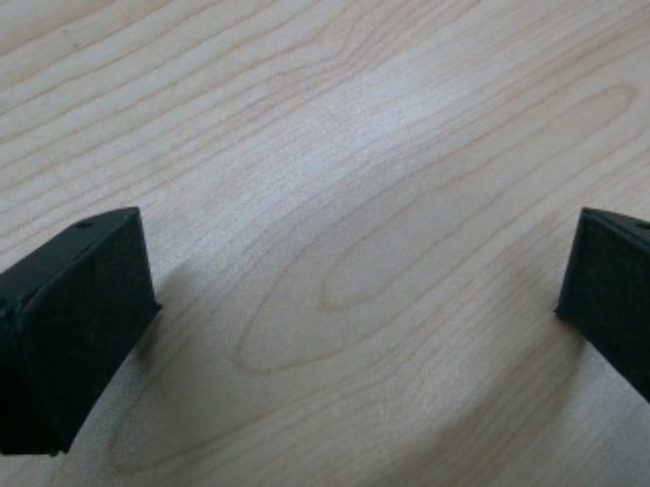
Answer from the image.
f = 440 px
what is distance between the surface at x=557, y=323 and the surface at x=462, y=132
Answer:
5.2 centimetres.
Of the surface at x=462, y=132 and the surface at x=549, y=354, is the latter farther from the camera? Answer yes or no.
Answer:
No.
Guess how far the surface at x=234, y=195 is from the lens.
Answer:
10.6 centimetres.
Where along the depth axis is the surface at x=212, y=339, counting from the camera?
Answer:
9.3 centimetres.
Quick one: depth of the surface at x=82, y=132?
Answer:
11.3 centimetres.
Tell me if the surface at x=557, y=323 is nearer to the camera than 7.1 centimetres. Answer yes or no.
Answer:
No.
The surface at x=567, y=230 — depth?
Answer:
10.3 centimetres.
